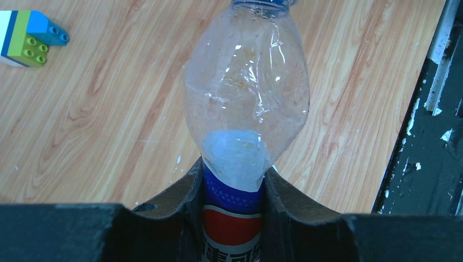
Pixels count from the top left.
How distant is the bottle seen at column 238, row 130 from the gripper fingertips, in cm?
4.9 centimetres
